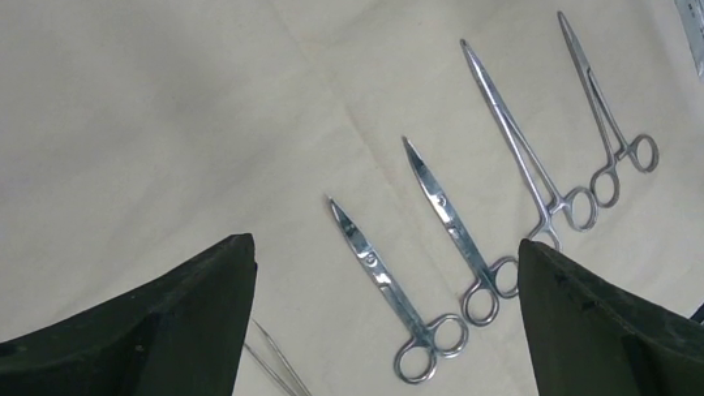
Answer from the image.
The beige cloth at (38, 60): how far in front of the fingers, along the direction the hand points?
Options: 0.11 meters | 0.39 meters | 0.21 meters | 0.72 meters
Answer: 0.11 meters
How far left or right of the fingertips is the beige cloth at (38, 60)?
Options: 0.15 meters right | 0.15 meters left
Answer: 0.15 meters left
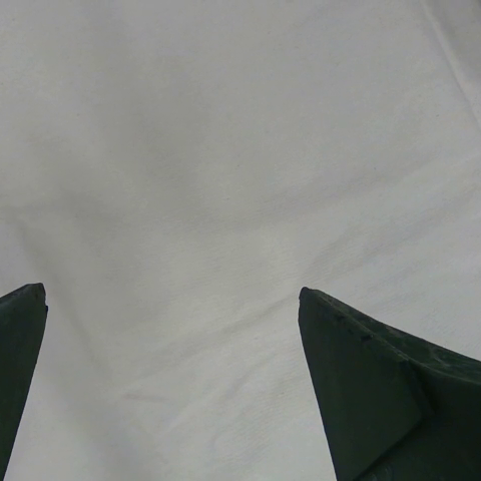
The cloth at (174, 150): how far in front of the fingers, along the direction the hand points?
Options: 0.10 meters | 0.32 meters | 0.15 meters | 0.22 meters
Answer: 0.15 meters
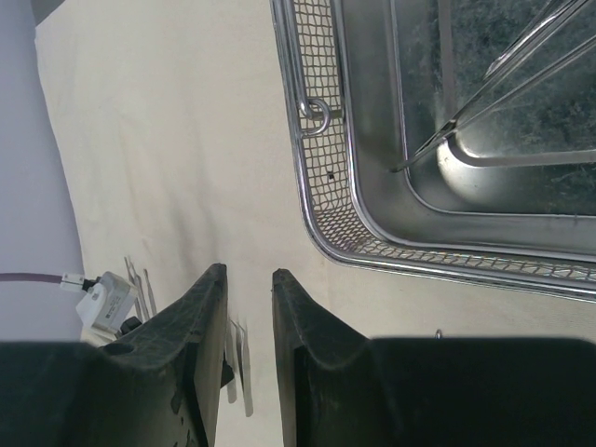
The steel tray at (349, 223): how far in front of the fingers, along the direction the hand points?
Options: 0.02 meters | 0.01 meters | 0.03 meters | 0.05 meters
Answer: 0.05 meters
